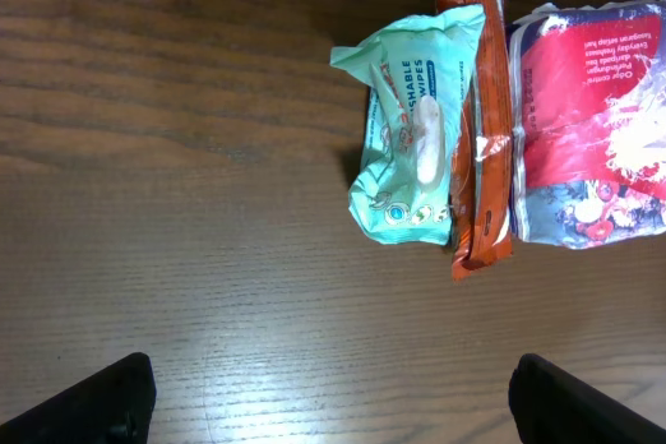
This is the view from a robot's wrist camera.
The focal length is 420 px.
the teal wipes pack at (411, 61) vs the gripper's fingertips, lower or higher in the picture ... higher
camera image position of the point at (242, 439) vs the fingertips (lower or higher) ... lower
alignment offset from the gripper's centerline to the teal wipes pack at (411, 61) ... right by 1.5 inches / up by 2.3 inches
